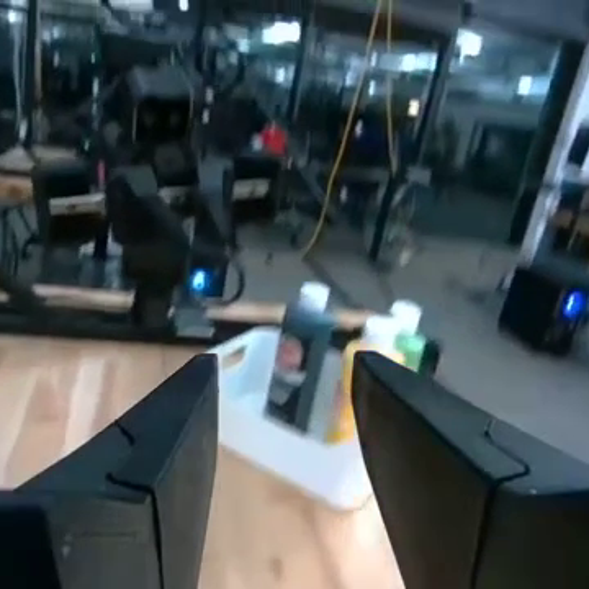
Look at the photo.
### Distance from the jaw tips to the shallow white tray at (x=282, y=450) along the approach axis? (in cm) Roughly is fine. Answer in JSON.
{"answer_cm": 31}

